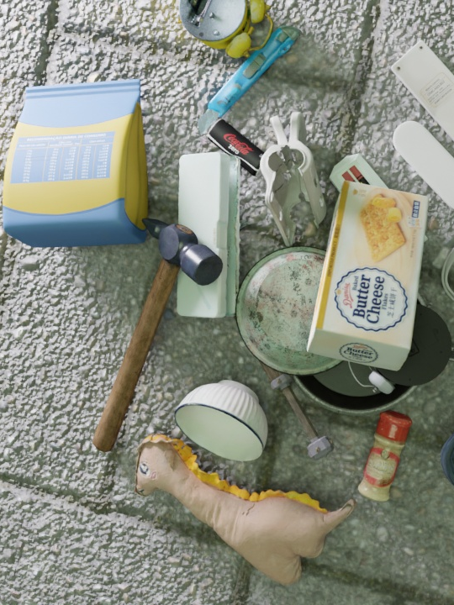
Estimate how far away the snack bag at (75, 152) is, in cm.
96.1
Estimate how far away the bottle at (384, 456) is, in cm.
95.4
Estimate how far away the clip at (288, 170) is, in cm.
91.8
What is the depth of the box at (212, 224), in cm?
93.3
